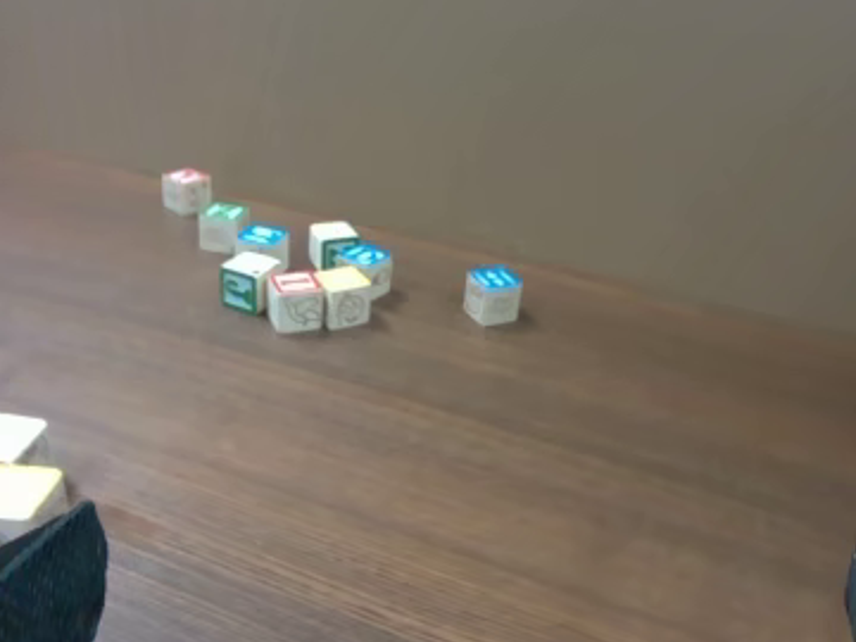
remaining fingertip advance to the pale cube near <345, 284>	0.393 m
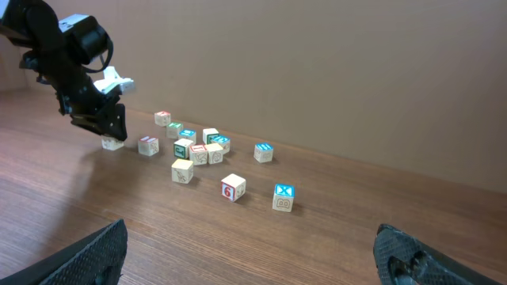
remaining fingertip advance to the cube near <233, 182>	0.277 m
